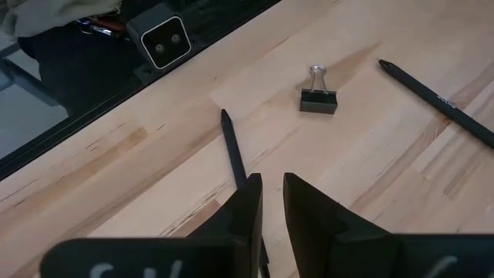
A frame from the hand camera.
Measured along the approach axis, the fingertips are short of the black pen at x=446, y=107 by 12.8 centimetres.
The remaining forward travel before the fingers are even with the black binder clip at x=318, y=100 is 13.2 centimetres.
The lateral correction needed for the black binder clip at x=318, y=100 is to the right.
